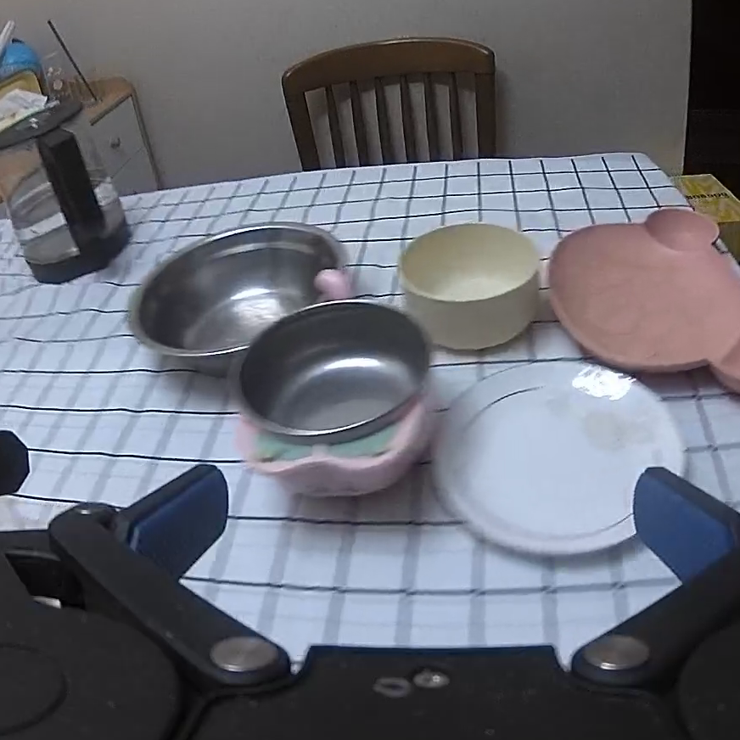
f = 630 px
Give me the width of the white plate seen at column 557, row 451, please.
I'd put it at 15.9 centimetres.
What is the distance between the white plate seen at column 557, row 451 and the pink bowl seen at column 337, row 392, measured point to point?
It's about 14.9 centimetres.
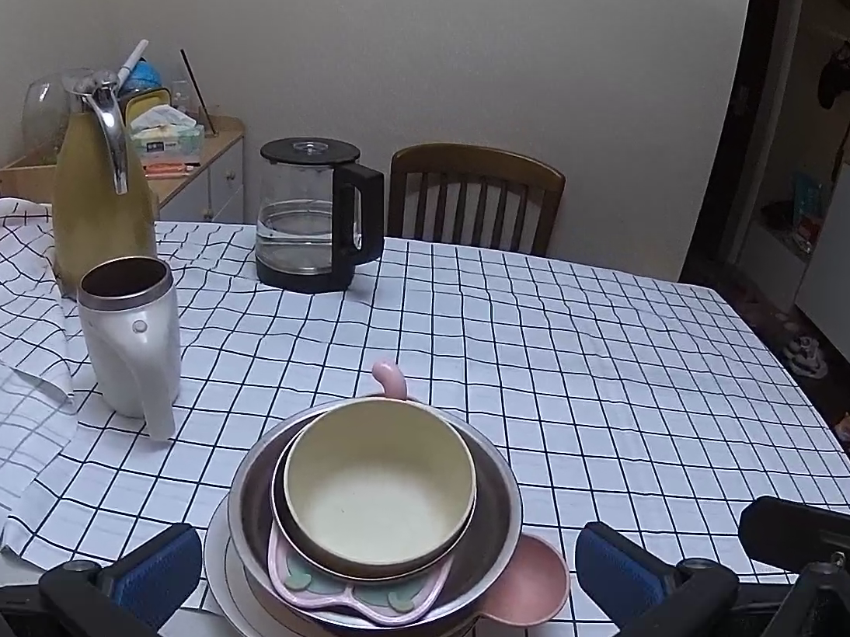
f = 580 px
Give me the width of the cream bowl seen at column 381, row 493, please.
I'd put it at 11.3 centimetres.
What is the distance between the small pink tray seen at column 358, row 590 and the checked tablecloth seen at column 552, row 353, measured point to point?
It's about 45.9 centimetres.
